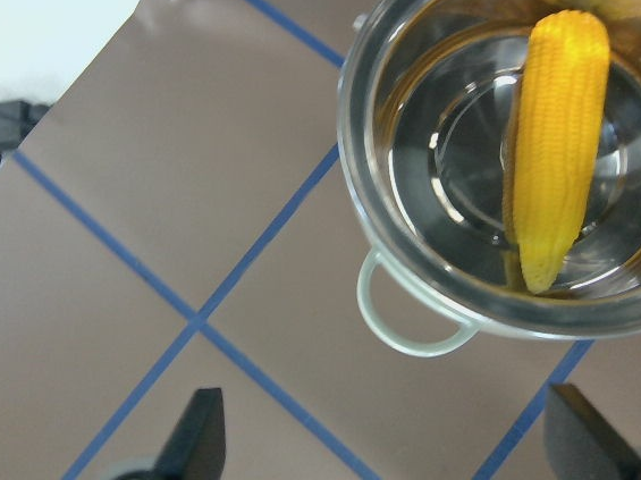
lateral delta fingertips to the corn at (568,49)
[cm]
right: 12.7 cm
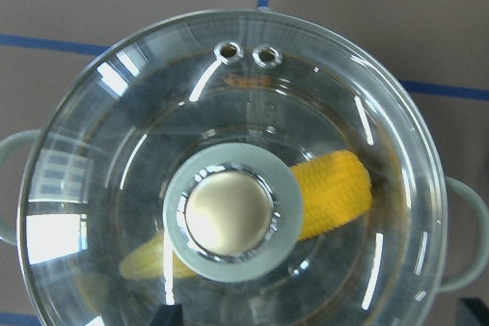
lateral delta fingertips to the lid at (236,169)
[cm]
left: 3.3 cm
